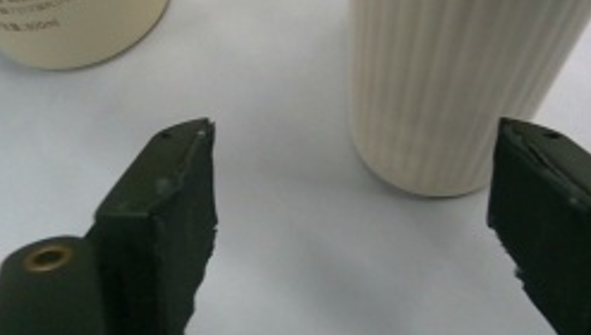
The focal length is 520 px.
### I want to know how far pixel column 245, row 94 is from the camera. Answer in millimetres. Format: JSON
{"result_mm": 193}

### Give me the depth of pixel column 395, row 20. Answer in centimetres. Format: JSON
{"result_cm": 10.9}

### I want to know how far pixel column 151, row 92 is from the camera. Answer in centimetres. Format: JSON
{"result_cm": 19.7}

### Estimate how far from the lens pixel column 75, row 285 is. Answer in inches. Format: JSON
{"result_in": 2.5}

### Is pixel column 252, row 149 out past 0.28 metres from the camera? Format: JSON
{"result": false}

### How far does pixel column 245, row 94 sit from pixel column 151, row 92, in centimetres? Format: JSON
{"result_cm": 3.6}

